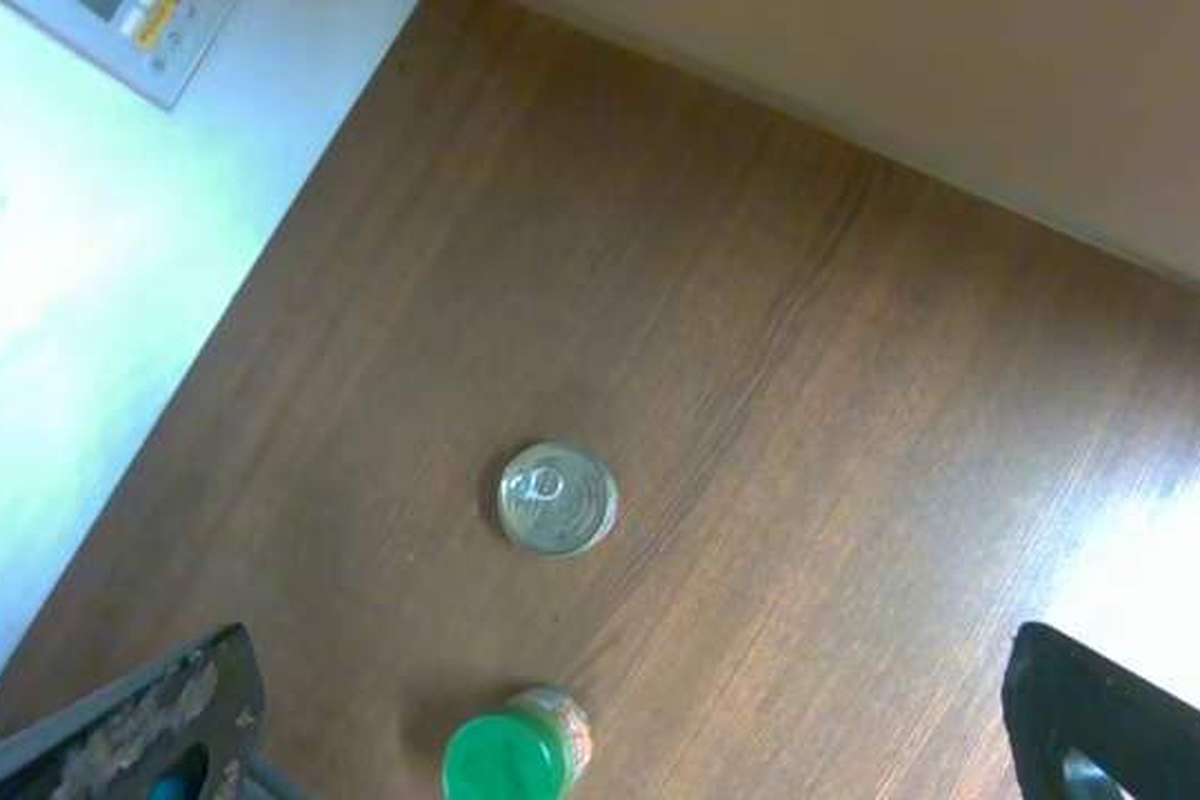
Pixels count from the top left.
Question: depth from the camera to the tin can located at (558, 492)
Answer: roughly 47.5 cm

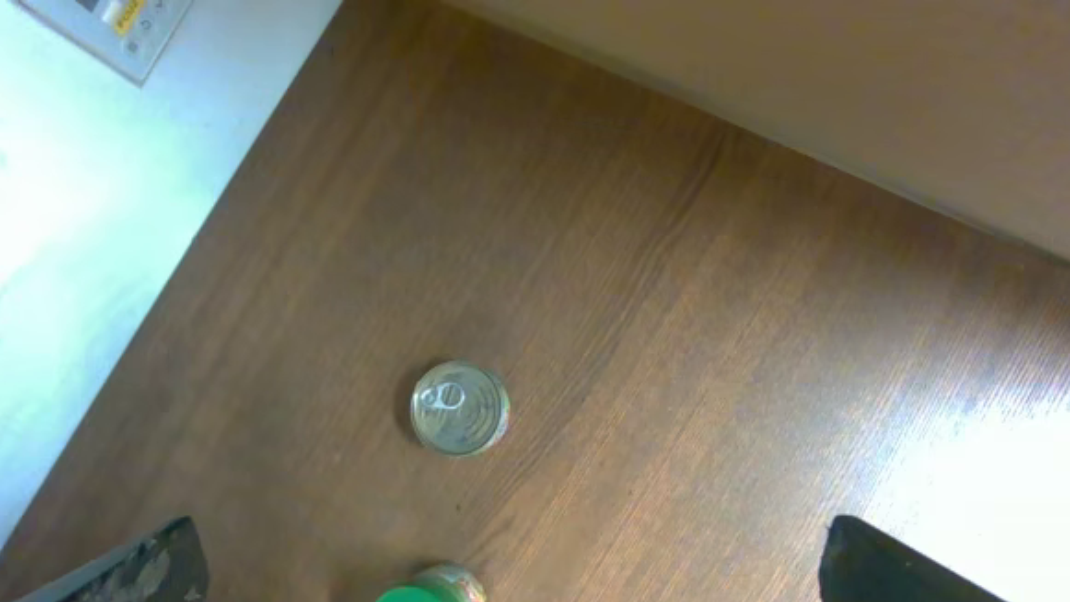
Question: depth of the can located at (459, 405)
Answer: roughly 47.5 cm

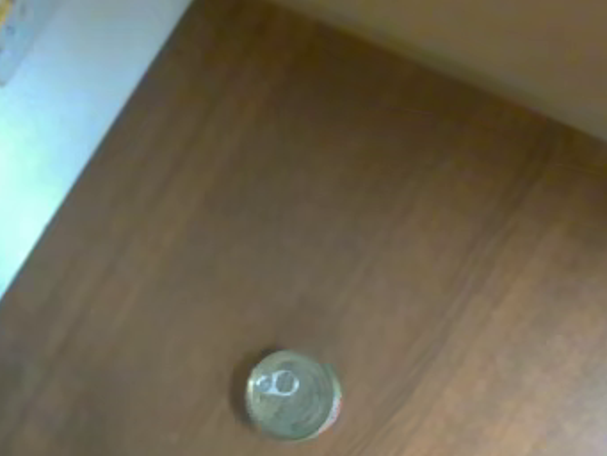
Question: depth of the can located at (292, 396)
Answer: roughly 47.7 cm

